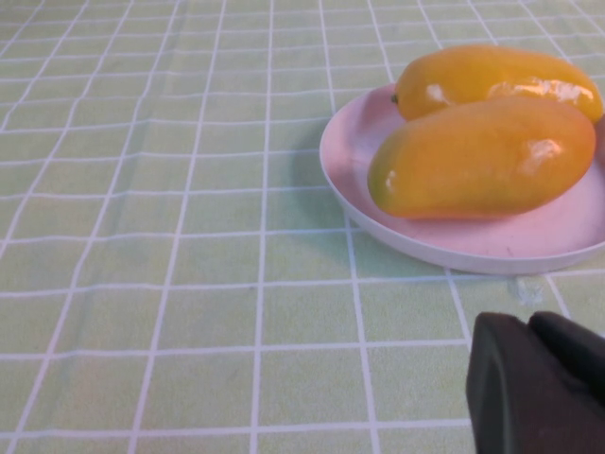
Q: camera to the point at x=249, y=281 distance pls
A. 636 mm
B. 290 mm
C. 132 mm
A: B. 290 mm
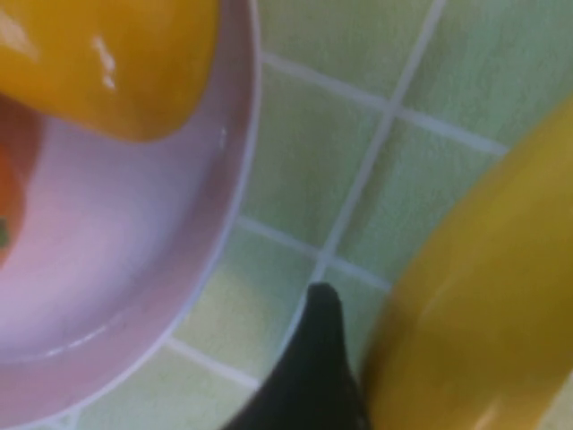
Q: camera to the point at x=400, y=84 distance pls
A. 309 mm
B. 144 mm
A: B. 144 mm
